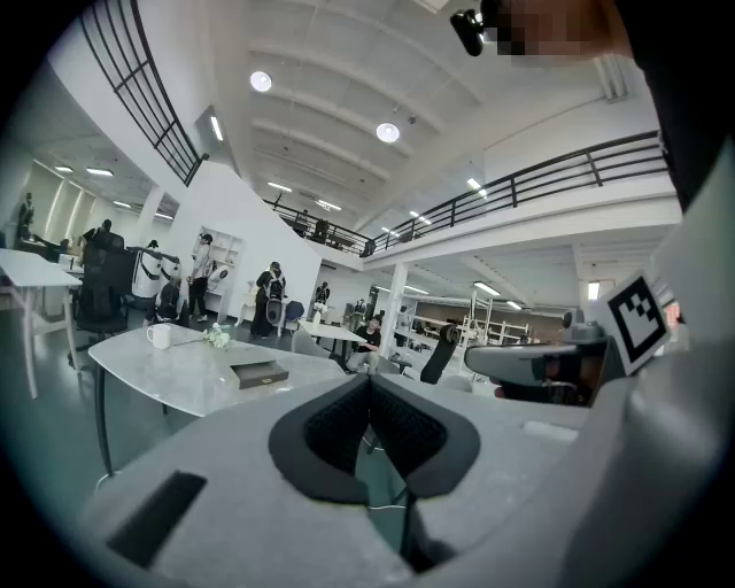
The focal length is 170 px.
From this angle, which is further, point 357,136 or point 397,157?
point 397,157

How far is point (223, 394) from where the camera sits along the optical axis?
45.7 cm

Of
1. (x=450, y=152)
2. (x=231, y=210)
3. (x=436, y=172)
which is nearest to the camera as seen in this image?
(x=231, y=210)

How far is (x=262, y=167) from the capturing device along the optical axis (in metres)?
5.746

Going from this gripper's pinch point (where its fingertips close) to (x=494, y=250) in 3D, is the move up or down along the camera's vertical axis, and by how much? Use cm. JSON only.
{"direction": "up", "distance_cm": 64.3}

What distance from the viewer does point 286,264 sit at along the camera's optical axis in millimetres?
3984

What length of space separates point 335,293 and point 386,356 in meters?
3.590

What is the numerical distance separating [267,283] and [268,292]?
185 mm

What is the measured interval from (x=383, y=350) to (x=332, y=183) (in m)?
6.887

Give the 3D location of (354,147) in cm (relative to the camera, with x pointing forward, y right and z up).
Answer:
(490.9, -45.7, 484.4)

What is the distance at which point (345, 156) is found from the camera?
5.127 metres

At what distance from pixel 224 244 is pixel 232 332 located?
1.987 m

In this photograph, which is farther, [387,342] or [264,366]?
[387,342]

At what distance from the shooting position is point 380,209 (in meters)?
6.536

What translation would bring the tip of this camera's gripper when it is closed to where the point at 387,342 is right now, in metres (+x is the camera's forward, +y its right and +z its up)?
(4.019, 0.479, -1.253)

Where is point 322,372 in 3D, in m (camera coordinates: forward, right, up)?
(0.887, -0.252, -0.460)

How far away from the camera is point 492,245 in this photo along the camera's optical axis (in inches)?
84.54

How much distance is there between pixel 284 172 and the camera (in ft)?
20.110

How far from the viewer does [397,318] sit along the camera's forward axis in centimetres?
441.0

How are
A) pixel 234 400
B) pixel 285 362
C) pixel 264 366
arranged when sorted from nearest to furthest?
pixel 234 400 < pixel 264 366 < pixel 285 362

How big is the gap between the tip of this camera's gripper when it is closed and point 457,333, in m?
1.562

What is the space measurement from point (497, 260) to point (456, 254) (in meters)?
1.439

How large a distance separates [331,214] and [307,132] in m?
4.127

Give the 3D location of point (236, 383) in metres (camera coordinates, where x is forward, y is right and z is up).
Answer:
(0.539, -0.522, -0.371)

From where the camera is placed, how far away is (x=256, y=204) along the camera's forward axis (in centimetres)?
347.6

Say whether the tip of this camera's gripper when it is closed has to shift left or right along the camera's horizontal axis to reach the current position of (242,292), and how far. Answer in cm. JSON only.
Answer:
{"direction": "left", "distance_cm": 288.8}
